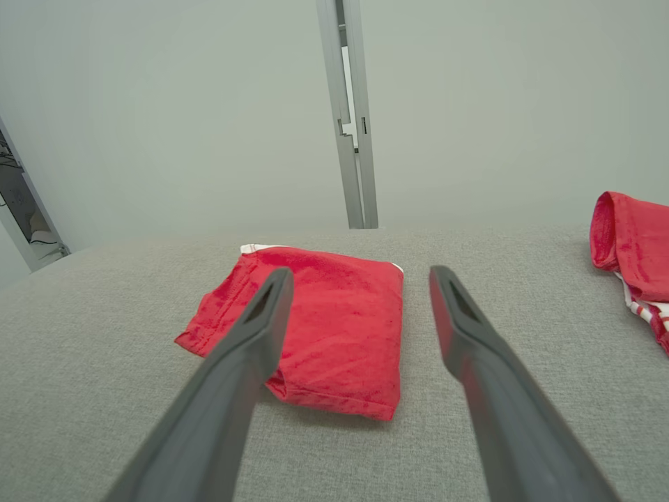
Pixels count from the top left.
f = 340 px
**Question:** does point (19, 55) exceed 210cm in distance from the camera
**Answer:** No.

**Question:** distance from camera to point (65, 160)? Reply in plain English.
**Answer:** The range from the camera to point (65, 160) is 99.9cm.

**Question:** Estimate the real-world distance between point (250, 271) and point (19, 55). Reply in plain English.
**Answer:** The distance of point (250, 271) from point (19, 55) is about 106.3cm.

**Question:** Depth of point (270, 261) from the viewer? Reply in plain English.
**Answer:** The scene depth at point (270, 261) is 34.5cm.

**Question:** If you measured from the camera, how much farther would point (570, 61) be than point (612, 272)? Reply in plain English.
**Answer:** Measured from the camera, point (570, 61) sits behind point (612, 272) by 27.1cm.

